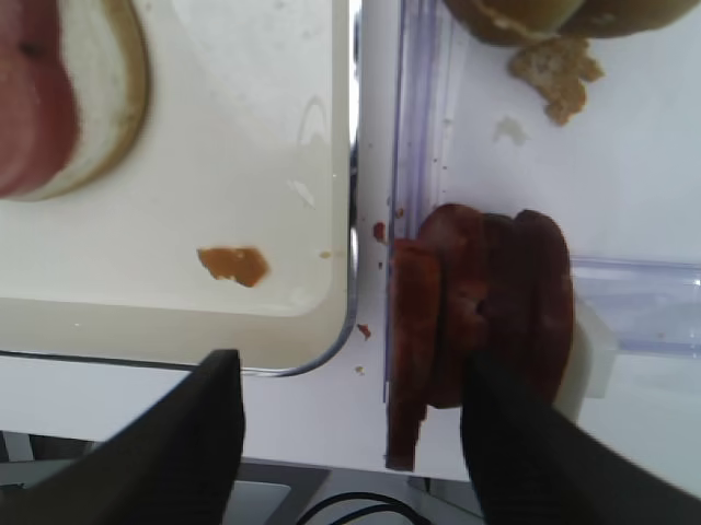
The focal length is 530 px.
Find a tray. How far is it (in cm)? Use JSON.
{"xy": [220, 317], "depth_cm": 20.6}
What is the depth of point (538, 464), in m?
0.078
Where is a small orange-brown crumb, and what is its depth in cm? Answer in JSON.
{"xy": [232, 264], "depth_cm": 19.8}
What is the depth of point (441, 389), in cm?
9.7
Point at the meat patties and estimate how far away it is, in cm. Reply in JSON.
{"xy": [479, 321], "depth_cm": 13.4}
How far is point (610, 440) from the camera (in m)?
0.210
